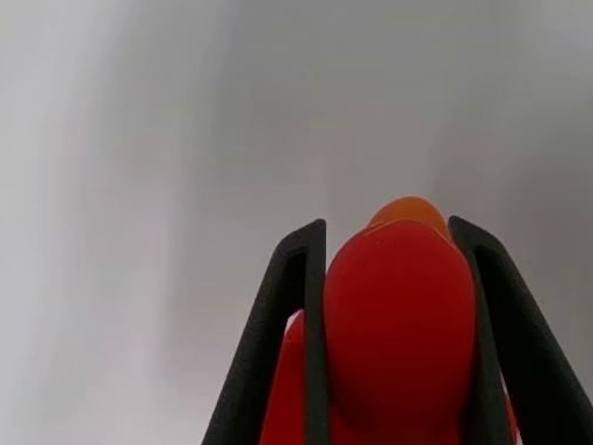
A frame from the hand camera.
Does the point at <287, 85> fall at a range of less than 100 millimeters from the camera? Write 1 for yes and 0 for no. 0
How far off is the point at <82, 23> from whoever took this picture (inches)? 8.0 inches
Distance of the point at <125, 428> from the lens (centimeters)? 18.0 centimeters
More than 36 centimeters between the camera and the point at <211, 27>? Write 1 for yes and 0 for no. 0
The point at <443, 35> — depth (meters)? 0.199 meters
